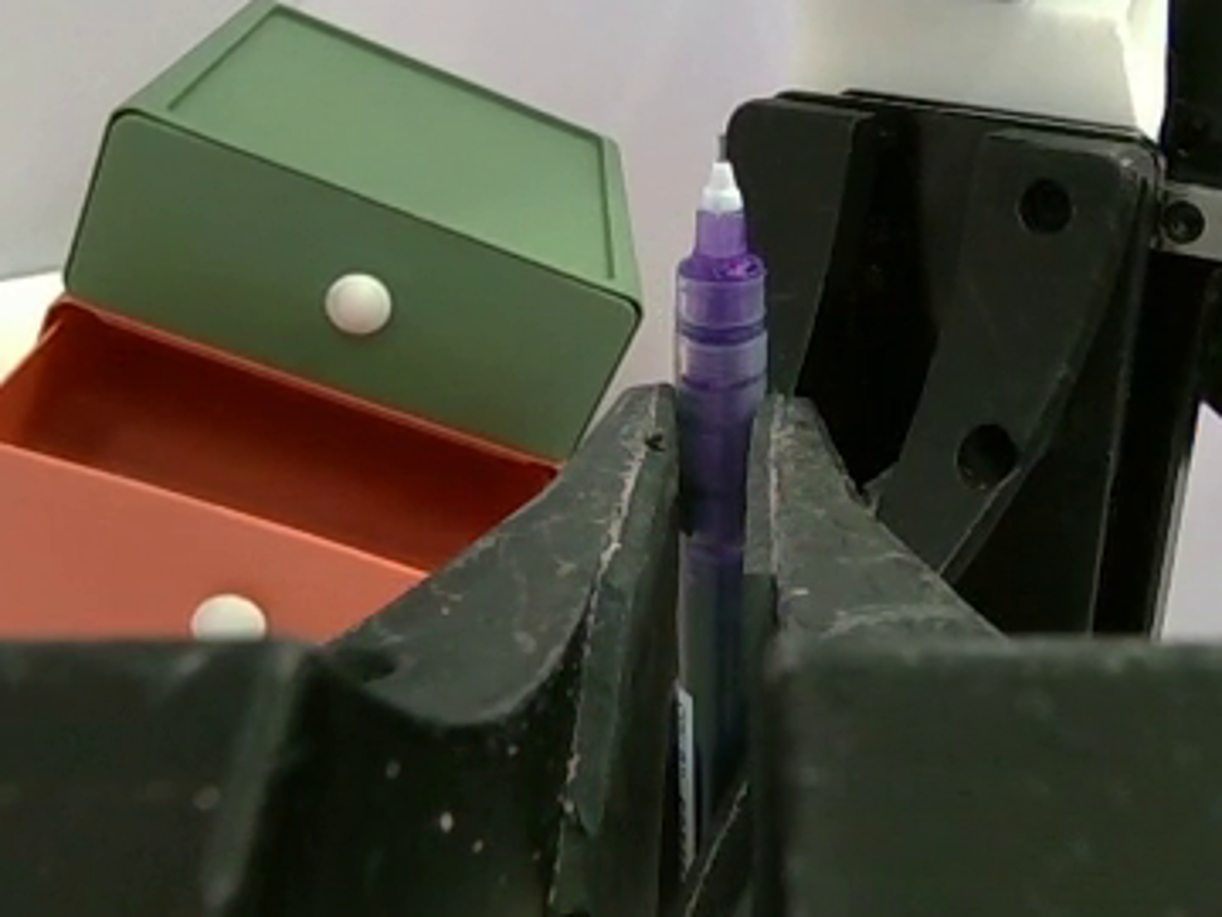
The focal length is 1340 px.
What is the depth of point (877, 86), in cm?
20.9
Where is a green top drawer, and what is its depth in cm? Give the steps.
Location: (293, 161)
Edges: (110, 129), (640, 311)
Span in the image = √((640 - 110)² + (311 - 129)²) = 560 px
True span ≈ 18.3 cm
Distance from the camera = focal length × true span / span in the image = 1340 × 18.3 / 560 = 43.8 cm
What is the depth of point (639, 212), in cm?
84.3
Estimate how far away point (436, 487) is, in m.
0.549
